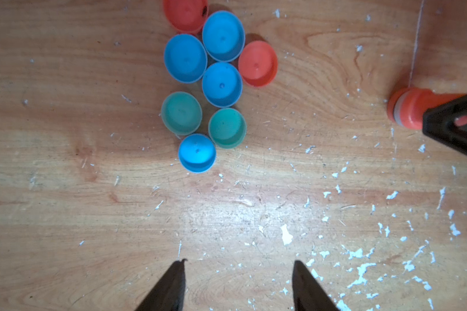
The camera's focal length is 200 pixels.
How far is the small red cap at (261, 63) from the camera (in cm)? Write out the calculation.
Real span ~ 2.7 cm
Opposite edges: (238, 63), (278, 63)
Span in the image = 278 - 238 = 40 px
Distance from the camera = focal length * real span / span in the image = 200 * 2.7 / 40 = 13.5 cm
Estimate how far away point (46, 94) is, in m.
0.124
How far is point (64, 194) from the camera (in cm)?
14.1
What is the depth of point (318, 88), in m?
0.144
